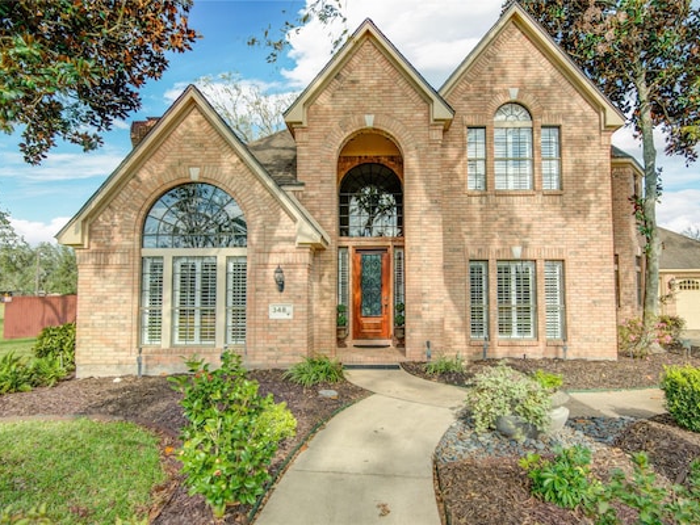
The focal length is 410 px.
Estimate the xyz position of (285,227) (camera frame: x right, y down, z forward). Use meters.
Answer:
(-1.36, -0.75, 8.85)

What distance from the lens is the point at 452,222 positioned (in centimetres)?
1041

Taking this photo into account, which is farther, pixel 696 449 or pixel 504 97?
pixel 504 97

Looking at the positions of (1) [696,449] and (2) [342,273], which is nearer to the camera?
(1) [696,449]

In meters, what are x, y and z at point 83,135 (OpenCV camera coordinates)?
(-6.93, -3.31, 11.08)

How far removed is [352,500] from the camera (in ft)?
12.8

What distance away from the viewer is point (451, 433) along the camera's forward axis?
5391 millimetres

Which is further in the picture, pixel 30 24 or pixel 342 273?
pixel 342 273

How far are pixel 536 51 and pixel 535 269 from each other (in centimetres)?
580

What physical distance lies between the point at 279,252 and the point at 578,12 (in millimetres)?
12262

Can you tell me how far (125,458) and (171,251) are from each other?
5.03 metres

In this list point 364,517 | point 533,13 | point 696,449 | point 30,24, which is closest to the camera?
point 364,517

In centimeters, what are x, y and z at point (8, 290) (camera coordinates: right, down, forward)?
(-6325, 525, 7969)

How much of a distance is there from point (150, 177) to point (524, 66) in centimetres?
970

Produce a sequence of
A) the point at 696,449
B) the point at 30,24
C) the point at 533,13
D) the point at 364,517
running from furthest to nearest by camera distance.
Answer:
the point at 533,13, the point at 30,24, the point at 696,449, the point at 364,517

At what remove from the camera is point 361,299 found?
1158 cm

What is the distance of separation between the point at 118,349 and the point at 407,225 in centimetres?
693

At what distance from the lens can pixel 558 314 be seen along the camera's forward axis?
33.7 ft

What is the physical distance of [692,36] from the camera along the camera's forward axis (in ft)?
36.9

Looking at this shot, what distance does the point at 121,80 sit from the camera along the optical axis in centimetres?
1068

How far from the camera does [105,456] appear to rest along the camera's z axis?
5.13m

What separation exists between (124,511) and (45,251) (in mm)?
77982

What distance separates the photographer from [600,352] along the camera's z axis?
10.1m
